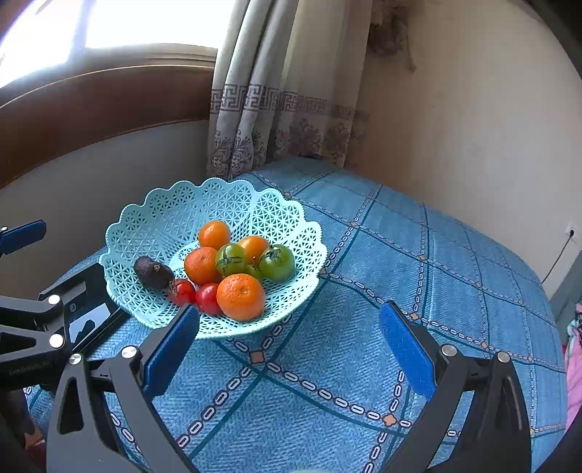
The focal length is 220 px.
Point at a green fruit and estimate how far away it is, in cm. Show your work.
Pixel: (231, 260)
Endpoints: (215, 262), (245, 256)
Size in the image = √((245 − 215)² + (262 − 256)²) = 31 px
Physical size ≈ 2.6 cm
Depth = focal length × physical size ÷ size in the image = 220 × 2.6 ÷ 31 = 18.5 cm
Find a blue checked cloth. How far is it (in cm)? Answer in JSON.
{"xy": [287, 396], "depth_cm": 13.8}
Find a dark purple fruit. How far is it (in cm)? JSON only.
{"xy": [154, 275], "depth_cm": 16.3}
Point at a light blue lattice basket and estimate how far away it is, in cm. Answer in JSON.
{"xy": [160, 229], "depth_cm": 23.1}
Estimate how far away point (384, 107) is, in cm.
92.9
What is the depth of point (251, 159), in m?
0.406
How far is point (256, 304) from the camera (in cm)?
16.3
